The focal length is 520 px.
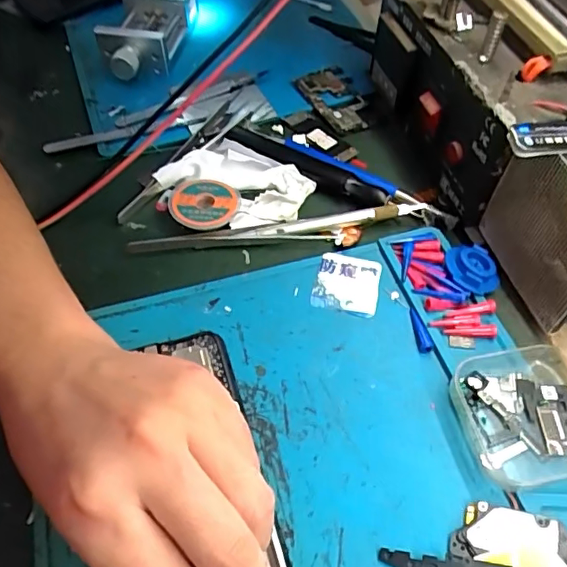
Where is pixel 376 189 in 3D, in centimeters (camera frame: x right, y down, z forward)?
(6.0, -6.1, 34.1)

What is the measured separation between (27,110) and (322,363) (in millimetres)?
310

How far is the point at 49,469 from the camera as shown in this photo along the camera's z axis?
180 millimetres

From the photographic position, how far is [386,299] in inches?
12.04

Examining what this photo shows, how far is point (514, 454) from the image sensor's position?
0.245 meters

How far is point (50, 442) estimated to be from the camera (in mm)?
186

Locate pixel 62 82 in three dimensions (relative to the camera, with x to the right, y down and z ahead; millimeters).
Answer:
(-179, -163, 424)

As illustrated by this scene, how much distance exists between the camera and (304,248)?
32.7 cm

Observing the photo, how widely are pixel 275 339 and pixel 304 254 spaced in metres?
0.063

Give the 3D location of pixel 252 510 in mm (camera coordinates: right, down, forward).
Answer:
(-11, 79, 183)

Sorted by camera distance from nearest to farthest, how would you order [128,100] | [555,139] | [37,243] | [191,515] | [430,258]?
1. [191,515]
2. [555,139]
3. [37,243]
4. [430,258]
5. [128,100]

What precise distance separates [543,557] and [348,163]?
0.255 meters

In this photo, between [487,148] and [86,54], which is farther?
[86,54]

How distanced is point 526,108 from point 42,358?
26.0cm

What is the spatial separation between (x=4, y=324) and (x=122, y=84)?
254mm

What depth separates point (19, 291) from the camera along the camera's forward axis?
0.241 m

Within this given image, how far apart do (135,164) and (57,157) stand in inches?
2.18

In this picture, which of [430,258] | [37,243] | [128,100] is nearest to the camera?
[37,243]

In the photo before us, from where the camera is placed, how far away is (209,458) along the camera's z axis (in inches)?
7.24

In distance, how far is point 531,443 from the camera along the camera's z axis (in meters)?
0.247

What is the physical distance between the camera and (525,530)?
0.728 feet

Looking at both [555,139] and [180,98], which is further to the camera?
[180,98]

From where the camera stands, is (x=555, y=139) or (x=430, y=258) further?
(x=430, y=258)
